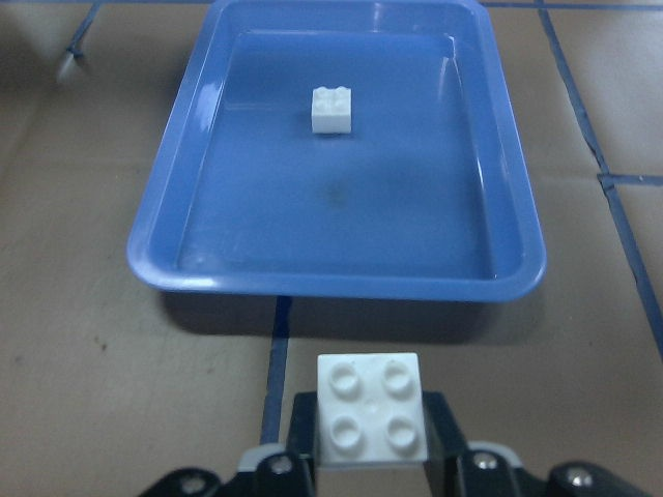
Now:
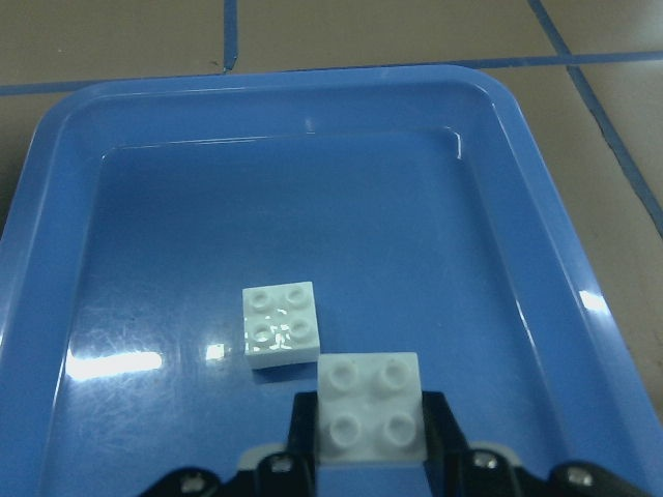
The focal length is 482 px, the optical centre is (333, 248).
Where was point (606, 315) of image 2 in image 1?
[508, 108]
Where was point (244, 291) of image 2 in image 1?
[314, 90]
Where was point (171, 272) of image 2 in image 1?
[272, 90]
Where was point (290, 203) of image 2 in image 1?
[344, 65]
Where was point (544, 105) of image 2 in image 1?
[517, 30]
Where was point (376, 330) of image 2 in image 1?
[384, 124]
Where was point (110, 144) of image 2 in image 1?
[242, 27]
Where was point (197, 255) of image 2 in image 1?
[287, 83]
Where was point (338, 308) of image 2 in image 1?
[364, 113]
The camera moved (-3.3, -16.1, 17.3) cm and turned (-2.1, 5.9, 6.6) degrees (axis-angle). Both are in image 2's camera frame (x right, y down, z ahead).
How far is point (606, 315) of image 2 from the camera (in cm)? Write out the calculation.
Same point in image 1: (508, 108)
Lens distortion: small
Without the rotation = (508, 108) rotated by (2.1, -5.9, -6.6) degrees = (438, 77)
Parallax in y = 77 - 315 = -238 px
Pixels from centre = 77 - 248 = -171 px
Depth = (focal length * move down - pixels from centre * move ahead) / parallax = (482 * (-16.1) - (-171) * 17.3) / (-238) = (-7760.2 - (-2958.3)) / (-238) = -4801.9 / (-238) = 20.2 cm
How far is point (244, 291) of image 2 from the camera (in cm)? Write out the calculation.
Same point in image 1: (314, 90)
Lens distortion: small
Without the rotation = (314, 90) rotated by (2.1, -5.9, -6.6) degrees = (244, 74)
Parallax in y = 74 - 291 = -217 px
Pixels from centre = 74 - 248 = -174 px
Depth = (focal length * move down - pixels from centre * move ahead) / parallax = (482 * (-16.1) - (-174) * 17.3) / (-217) = (-7760.2 - (-3010.2)) / (-217) = -4750 / (-217) = 21.9 cm
